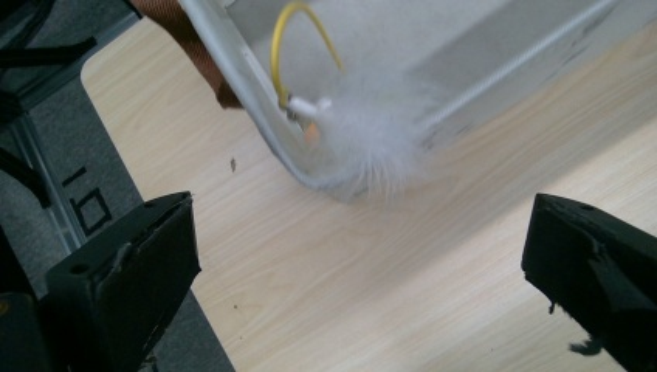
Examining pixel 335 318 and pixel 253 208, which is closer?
pixel 335 318

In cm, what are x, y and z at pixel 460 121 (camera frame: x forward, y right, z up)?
(21.9, 8.7, 4.2)

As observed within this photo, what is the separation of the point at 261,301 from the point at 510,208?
269 mm

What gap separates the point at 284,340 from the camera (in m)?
0.346

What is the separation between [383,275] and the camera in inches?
13.29

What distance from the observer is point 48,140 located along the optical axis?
45.60 inches

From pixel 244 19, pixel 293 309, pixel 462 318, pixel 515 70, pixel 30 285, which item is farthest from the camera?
pixel 30 285

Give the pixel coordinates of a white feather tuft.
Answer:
(364, 135)

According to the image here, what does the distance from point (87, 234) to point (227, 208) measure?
100.9cm

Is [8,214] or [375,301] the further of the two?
[8,214]

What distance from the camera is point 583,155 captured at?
0.320 m

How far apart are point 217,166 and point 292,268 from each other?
0.140m

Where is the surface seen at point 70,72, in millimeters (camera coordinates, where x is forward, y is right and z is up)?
(1162, -899, 398)

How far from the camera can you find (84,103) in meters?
1.150

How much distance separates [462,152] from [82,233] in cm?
123.1

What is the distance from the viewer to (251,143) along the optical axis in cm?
37.1

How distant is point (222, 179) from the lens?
37.2 centimetres

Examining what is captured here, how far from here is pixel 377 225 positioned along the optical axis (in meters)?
0.343
